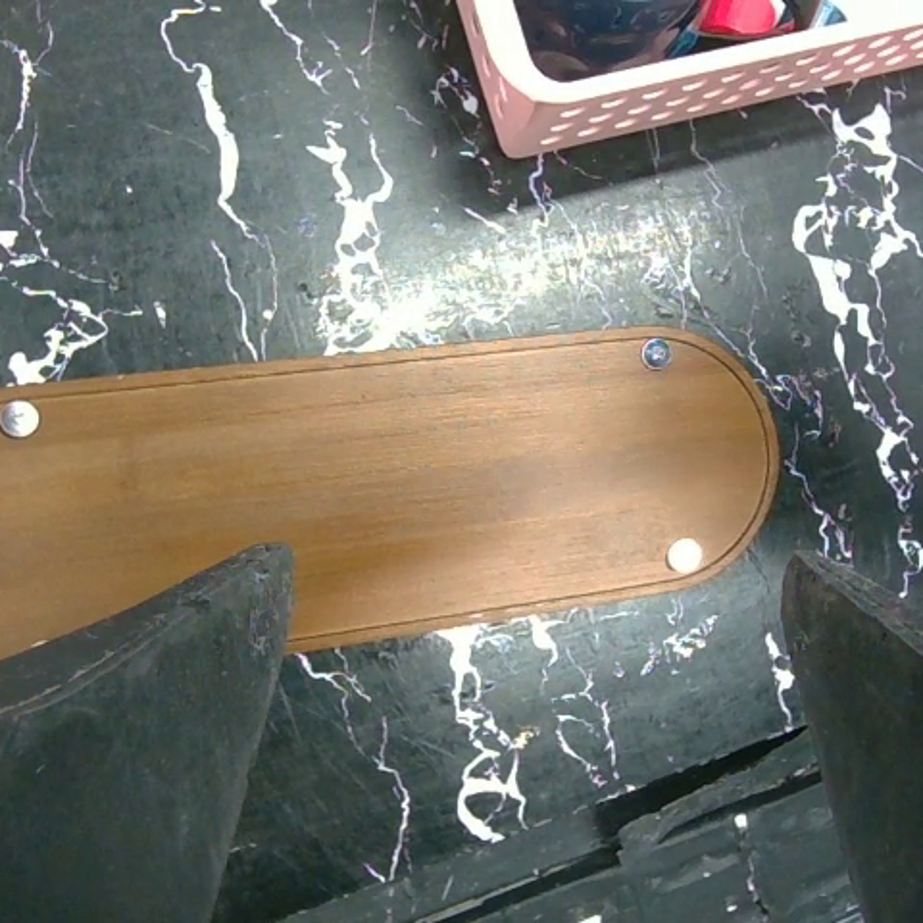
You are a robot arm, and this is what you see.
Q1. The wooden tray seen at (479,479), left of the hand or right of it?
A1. Left!

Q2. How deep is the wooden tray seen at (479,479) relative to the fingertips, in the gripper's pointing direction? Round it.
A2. 11 cm along the approach axis.

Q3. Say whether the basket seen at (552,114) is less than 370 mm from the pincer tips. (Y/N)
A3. Y

